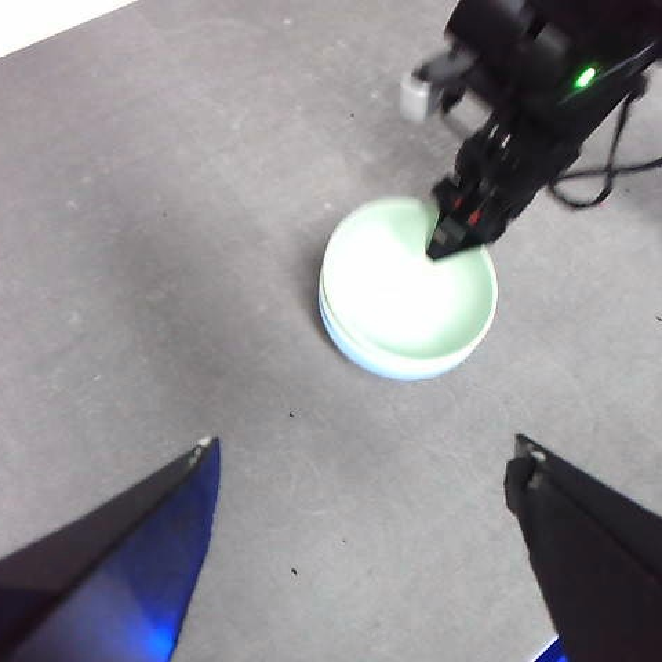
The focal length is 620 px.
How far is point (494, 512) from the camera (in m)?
0.498
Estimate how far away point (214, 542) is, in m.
0.476
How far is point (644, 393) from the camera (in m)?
0.553
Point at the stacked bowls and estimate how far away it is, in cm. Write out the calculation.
Pixel: (410, 286)
Endpoints: (331, 235), (474, 350)
Apparent span = sqrt((474 - 331)**2 + (350 - 235)**2) = 184 px
Real span ~ 14.3 cm
Depth = focal length * real span / apparent span = 620 * 14.3 / 184 = 48.2 cm
